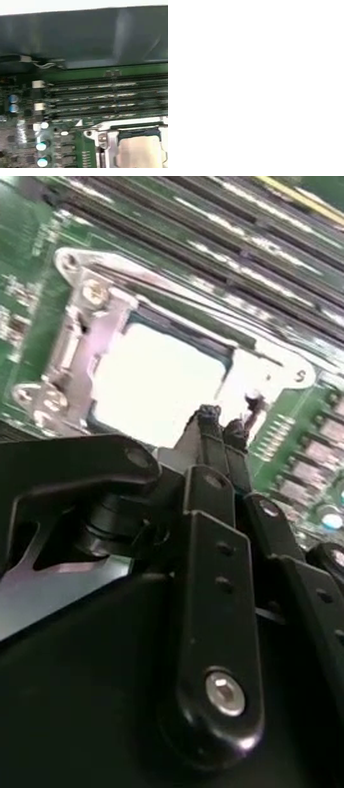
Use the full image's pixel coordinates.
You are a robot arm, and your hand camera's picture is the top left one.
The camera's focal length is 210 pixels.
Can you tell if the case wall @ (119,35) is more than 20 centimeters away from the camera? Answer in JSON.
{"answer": false}
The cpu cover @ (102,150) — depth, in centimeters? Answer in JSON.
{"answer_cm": 20.1}
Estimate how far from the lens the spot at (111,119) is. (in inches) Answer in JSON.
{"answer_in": 8.1}
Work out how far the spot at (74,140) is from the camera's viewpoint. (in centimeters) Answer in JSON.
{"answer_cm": 20.8}
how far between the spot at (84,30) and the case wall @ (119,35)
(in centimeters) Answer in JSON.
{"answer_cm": 2.2}
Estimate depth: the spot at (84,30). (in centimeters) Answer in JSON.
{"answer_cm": 12.1}
